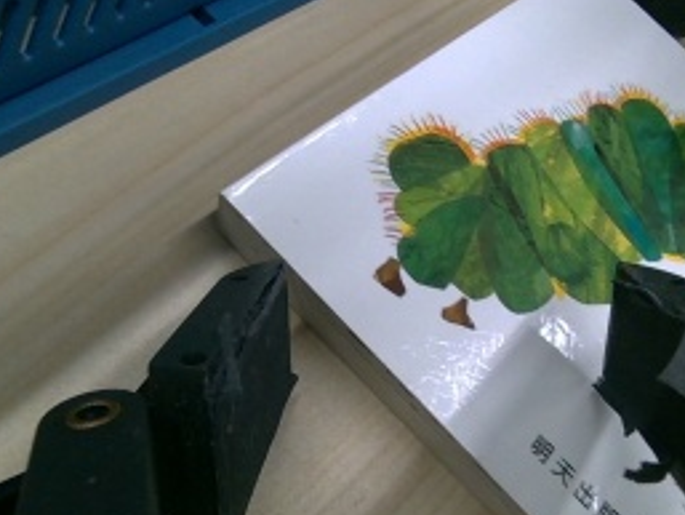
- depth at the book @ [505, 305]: 11cm
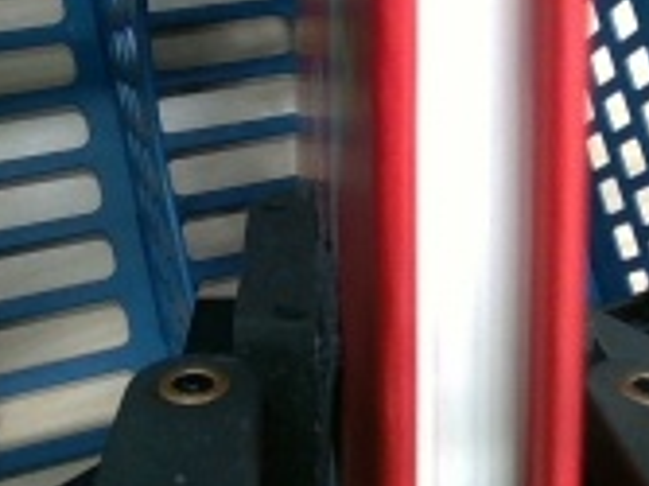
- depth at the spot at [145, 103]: 22cm
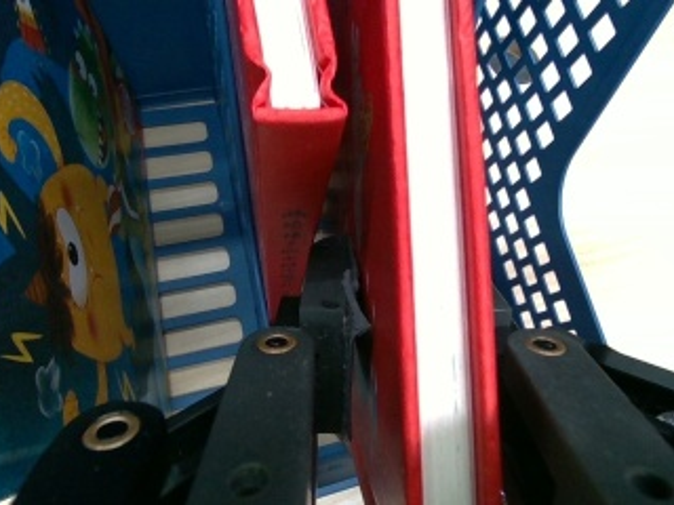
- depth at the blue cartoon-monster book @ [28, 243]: 13cm
